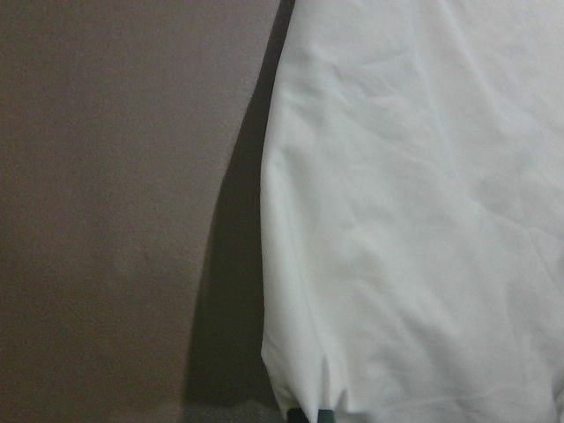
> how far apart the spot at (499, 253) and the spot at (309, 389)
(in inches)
about 6.7 inches
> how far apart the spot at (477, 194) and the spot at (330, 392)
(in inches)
about 6.2 inches
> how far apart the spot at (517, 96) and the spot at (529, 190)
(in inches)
about 2.7 inches
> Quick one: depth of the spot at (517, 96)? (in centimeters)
about 29.0 centimeters
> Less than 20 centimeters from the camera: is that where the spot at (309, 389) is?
yes
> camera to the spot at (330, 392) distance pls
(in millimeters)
about 173 millimeters
